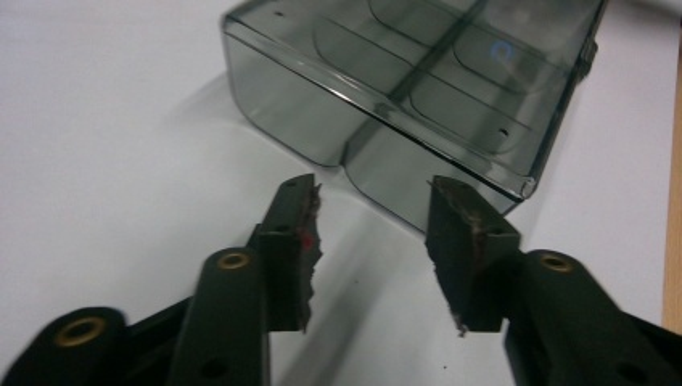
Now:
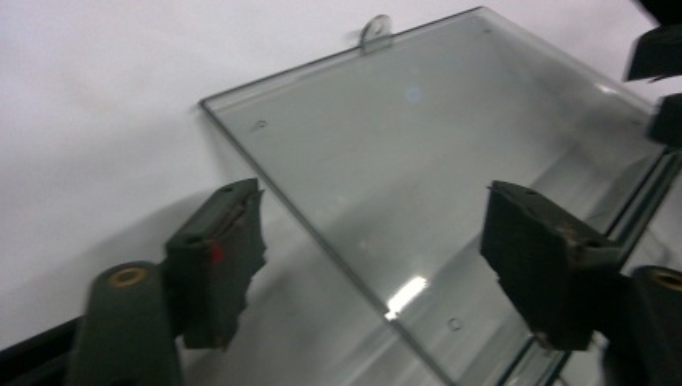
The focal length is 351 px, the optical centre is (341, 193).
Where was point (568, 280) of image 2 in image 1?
on the gripper
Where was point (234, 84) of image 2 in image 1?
out of view
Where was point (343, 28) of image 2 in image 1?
out of view
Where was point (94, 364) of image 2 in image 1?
on the gripper
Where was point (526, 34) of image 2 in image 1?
out of view
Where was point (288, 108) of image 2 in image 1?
out of view
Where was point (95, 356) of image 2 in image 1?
on the gripper
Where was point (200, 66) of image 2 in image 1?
out of view
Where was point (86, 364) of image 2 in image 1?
on the gripper
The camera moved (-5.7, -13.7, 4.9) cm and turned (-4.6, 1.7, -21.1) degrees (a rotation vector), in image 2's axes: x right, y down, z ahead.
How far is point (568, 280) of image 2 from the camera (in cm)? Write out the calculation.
Same point in image 1: it moves with the camera, so can't triangulate
Estimated depth ≈ 6.3 cm
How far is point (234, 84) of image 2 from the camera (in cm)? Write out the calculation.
Same point in image 1: out of view, so can't triangulate
Estimated depth ≈ 13.5 cm
